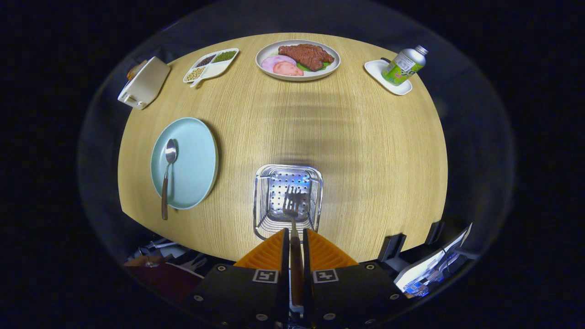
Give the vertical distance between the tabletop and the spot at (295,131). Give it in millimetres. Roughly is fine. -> ~0 mm
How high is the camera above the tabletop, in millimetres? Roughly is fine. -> ~256 mm
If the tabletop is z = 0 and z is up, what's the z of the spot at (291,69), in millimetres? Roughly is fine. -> ~17 mm
